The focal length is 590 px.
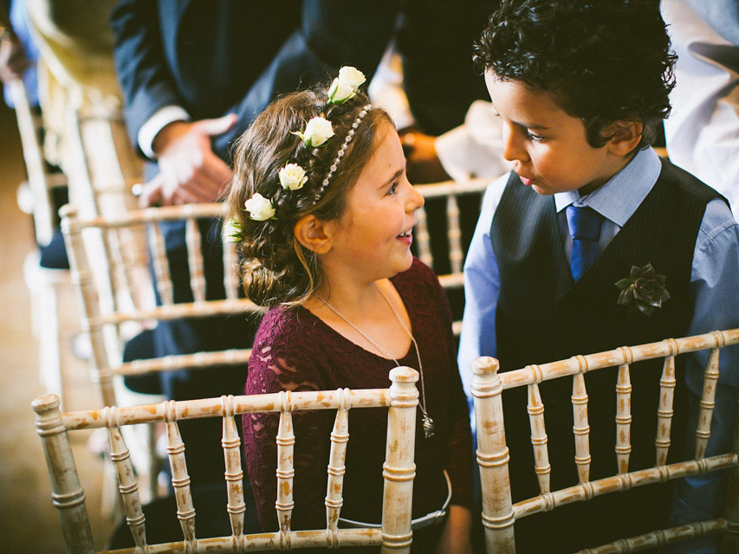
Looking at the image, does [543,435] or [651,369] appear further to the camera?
[651,369]

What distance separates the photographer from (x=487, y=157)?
176 cm

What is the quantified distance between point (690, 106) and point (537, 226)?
40 centimetres

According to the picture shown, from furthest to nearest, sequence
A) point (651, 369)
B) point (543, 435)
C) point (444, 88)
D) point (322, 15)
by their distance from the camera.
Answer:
1. point (444, 88)
2. point (322, 15)
3. point (651, 369)
4. point (543, 435)

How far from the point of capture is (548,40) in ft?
2.83

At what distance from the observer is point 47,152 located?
2817 mm

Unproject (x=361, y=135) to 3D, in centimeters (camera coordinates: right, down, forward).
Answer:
(-1, -23, 96)

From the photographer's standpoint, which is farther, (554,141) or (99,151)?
(99,151)

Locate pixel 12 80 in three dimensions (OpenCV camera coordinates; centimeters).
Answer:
(-157, -86, 263)

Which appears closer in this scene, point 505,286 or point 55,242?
point 505,286

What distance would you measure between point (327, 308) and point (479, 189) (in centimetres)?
68

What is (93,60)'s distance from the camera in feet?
6.72

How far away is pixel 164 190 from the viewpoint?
163 centimetres

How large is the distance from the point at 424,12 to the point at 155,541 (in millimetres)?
1711

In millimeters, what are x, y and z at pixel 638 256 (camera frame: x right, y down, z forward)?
(445, -34, 981)

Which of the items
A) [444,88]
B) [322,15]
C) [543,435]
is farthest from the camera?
[444,88]

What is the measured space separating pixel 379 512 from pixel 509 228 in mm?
564

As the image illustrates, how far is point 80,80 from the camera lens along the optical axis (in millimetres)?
2073

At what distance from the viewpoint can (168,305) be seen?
61.1 inches

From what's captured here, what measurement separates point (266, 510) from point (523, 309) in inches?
22.4

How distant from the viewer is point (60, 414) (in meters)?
0.79

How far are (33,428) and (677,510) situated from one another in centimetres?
253

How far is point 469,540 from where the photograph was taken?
3.78 feet
